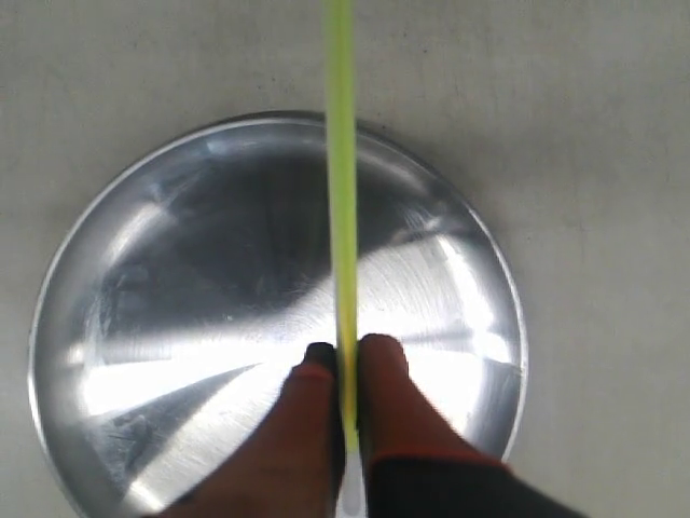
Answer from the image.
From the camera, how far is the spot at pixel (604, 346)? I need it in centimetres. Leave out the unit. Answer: 30.6
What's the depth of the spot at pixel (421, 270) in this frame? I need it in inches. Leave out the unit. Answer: 11.6
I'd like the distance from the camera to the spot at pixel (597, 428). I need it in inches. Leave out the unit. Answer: 12.1
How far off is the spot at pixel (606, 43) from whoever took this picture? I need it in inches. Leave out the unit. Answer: 11.9
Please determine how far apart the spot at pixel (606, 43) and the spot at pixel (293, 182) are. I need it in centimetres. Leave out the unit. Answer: 19.2
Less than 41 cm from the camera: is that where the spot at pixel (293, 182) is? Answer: yes
